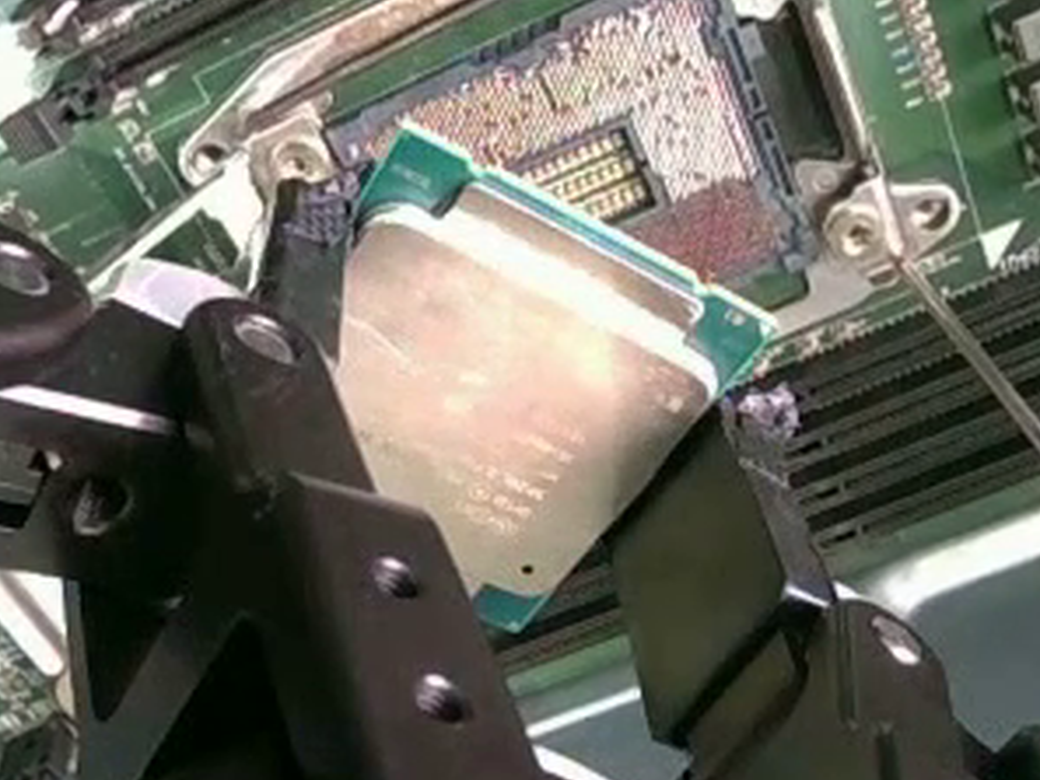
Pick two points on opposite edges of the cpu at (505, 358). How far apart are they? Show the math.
True size ≈ 4.4 cm
Edges: (350, 219), (647, 485)
Size in the image = sqrt((647 - 350)^2 + (485 - 219)^2) = 399 px
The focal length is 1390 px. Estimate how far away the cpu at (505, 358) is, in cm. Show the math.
Depth = focal length * true size / size in the image = 1390 * 4.4 / 399 = 15.3 cm
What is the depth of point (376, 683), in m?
0.08
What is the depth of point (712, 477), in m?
0.14
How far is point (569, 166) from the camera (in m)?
0.20
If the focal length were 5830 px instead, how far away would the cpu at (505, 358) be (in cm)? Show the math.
Depth = focal length * true size / size in the image = 5830 * 4.4 / 399 = 64.3 cm
